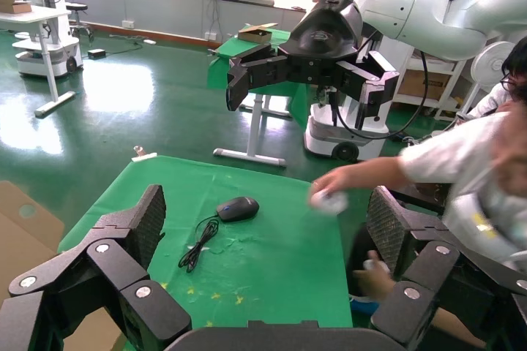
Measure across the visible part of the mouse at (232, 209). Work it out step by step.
Real size: about 9.9 cm
Endpoints: (217, 213), (258, 204)
Size in the image = sqrt((258 - 217)^2 + (213 - 204)^2) = 42 px
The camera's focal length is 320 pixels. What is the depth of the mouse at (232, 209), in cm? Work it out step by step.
Depth = focal length * real size / size in the image = 320 * 9.9 / 42 = 75.4 cm
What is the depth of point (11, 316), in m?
0.078
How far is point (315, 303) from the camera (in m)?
0.589
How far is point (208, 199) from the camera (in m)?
0.821
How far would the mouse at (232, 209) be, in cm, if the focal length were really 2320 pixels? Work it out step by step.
Depth = focal length * real size / size in the image = 2320 * 9.9 / 42 = 546.9 cm
